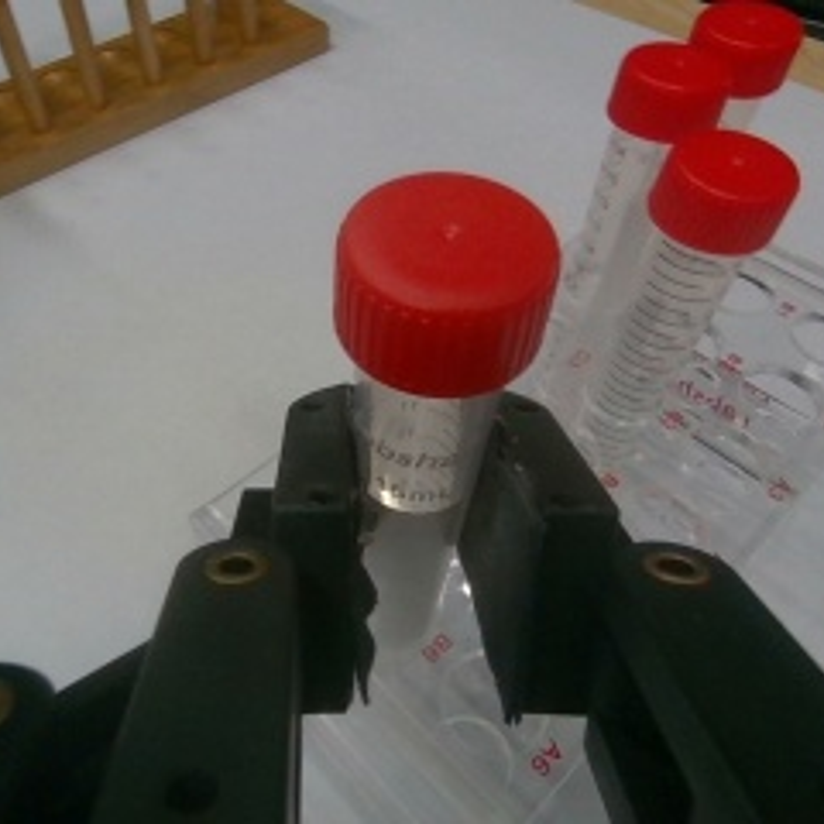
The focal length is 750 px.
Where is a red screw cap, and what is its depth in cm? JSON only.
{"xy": [671, 87], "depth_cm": 13.5}
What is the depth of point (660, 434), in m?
0.158
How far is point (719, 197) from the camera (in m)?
0.115
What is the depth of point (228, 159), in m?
0.347
